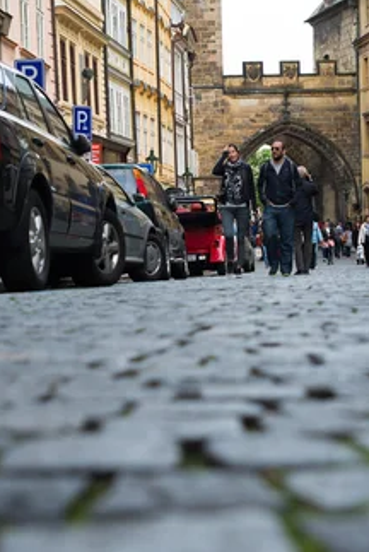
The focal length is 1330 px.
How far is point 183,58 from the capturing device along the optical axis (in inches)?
2679

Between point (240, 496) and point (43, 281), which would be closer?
point (240, 496)

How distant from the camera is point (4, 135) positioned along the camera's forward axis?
9996 millimetres

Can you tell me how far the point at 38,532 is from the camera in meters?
2.18

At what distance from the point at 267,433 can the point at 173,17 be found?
6135 cm

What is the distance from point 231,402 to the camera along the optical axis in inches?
148

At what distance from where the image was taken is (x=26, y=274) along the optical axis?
34.7 ft

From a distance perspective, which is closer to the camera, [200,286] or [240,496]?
[240,496]

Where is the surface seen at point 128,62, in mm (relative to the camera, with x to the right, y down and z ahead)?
(-2013, -7740, 47983)

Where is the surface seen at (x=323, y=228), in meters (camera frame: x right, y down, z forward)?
(7.01, -2.41, 66.65)

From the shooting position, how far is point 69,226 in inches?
464

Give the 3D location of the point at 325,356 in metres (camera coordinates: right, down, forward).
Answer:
(0.54, 0.31, 5.06)

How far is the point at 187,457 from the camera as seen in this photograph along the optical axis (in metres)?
2.90

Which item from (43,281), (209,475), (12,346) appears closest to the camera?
(209,475)

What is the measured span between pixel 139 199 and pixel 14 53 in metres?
11.9

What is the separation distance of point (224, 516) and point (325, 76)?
7698 centimetres

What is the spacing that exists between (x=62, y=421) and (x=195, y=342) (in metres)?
2.37

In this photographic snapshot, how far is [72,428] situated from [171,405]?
0.45m

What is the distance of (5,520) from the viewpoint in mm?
2281

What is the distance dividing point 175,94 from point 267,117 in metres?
16.6

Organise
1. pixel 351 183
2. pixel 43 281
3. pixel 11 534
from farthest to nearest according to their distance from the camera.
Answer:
pixel 351 183
pixel 43 281
pixel 11 534

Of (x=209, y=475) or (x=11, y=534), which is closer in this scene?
(x=11, y=534)

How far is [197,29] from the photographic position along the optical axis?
77.5 meters
